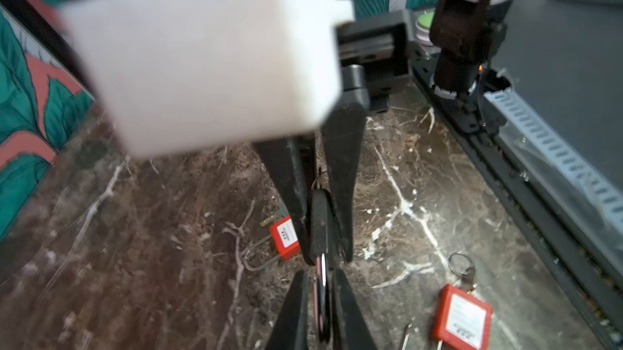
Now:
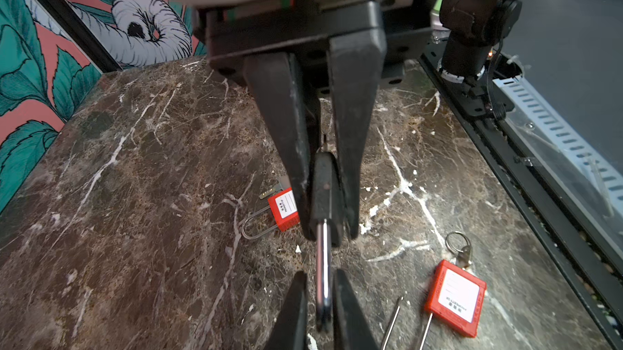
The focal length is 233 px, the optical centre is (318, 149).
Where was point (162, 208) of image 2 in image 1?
[161, 241]
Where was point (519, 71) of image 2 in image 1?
[509, 85]
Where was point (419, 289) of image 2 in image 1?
[425, 314]
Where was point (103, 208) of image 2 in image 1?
[99, 244]
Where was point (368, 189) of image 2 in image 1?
[369, 211]
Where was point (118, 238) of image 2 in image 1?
[117, 275]
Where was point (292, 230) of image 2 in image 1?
[295, 258]
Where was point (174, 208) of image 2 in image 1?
[174, 240]
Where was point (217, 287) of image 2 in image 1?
[221, 323]
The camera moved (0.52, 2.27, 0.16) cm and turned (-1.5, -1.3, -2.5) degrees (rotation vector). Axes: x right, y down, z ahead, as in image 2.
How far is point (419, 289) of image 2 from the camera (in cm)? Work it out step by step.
Same point in image 1: (425, 314)
Lens distortion: small, but non-square pixels can throw off triangulation
Depth by eye ≈ 23.2 cm
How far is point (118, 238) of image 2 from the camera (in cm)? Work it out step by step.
Same point in image 1: (117, 275)
Lens distortion: small, but non-square pixels can throw off triangulation
Depth by eye ≈ 30.4 cm
